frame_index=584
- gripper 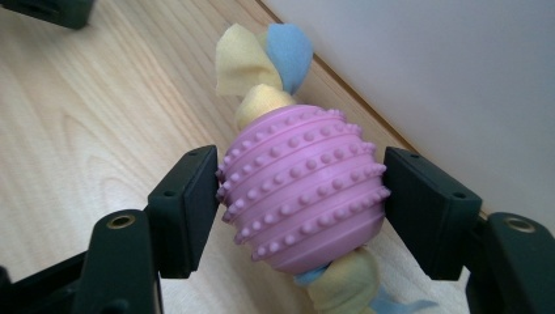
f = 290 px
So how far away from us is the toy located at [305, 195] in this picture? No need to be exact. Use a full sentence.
Seen from the camera, the toy located at [305, 195] lies at a depth of 3 inches.
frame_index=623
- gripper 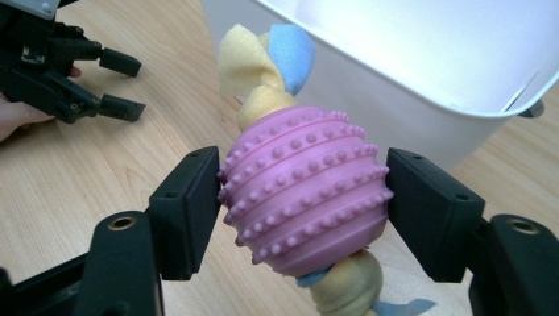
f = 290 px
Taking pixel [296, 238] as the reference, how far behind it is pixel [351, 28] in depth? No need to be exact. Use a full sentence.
Behind pixel [296, 238], at a greater camera distance, sits pixel [351, 28], by 11 inches.
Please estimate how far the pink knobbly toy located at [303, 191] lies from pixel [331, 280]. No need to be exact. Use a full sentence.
The Euclidean distance from the pink knobbly toy located at [303, 191] to pixel [331, 280] measures 1 inch.
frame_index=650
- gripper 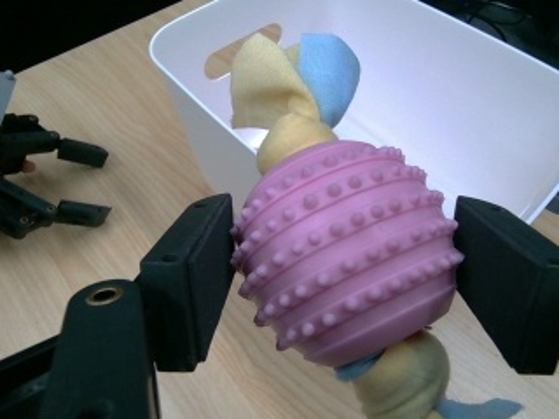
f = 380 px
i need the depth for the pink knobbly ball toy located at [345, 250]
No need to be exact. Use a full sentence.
In camera coordinates, the pink knobbly ball toy located at [345, 250] has a depth of 3 inches.
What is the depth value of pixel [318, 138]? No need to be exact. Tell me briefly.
The distance between the lens and pixel [318, 138] is 4 inches.
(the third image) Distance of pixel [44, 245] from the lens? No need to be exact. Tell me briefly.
Pixel [44, 245] lies at roughly 14 inches from the camera.
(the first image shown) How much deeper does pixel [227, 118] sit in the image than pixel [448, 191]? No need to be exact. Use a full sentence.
Subtracting the depth of pixel [448, 191] from that of pixel [227, 118] gives 4 inches.
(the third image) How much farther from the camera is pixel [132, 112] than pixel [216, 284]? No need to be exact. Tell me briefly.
The range offset of pixel [132, 112] beyond pixel [216, 284] is 14 inches.
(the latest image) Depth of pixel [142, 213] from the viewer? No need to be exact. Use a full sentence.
Relative to the camera, pixel [142, 213] sits at a depth of 14 inches.
